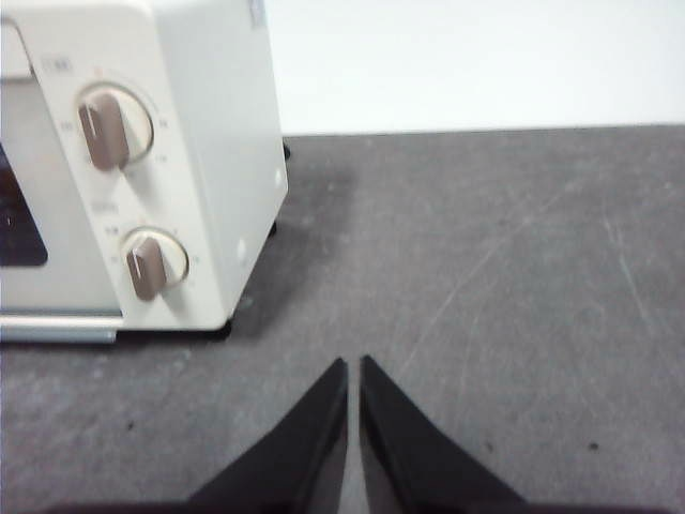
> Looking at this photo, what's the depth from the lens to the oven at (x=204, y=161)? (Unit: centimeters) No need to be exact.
26 cm
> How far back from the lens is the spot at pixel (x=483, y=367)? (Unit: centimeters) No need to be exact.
29 cm
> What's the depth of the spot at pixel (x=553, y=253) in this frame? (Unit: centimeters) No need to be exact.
40 cm
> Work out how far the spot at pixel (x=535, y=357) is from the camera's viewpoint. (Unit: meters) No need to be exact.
0.30 m
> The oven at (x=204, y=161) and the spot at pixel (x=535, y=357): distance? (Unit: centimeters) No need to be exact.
23 cm
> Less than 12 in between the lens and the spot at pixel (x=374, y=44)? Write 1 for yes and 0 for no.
0
